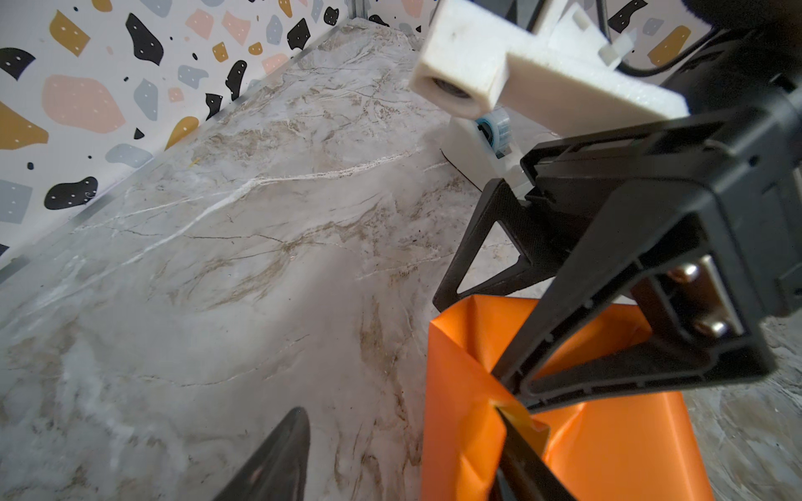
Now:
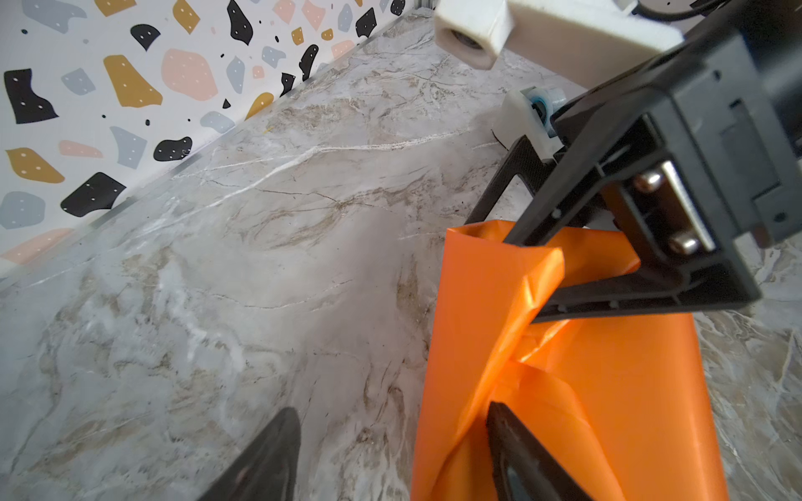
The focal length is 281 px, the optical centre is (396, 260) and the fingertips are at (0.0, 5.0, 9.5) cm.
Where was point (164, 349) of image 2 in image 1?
[77, 460]
